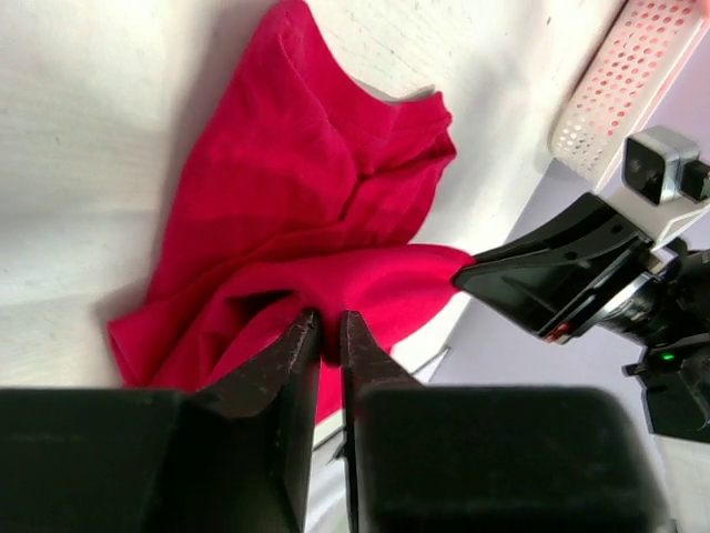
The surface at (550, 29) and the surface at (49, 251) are 0.410 meters apart.
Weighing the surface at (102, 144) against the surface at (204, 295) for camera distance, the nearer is the surface at (102, 144).
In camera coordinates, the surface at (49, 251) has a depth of 0.133 meters.
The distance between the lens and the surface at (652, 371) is 0.341 meters.
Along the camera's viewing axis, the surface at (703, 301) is 0.306 meters out.
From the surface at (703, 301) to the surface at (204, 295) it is 0.337 meters.
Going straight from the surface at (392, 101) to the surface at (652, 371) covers 0.296 meters.
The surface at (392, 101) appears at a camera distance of 0.238 meters.
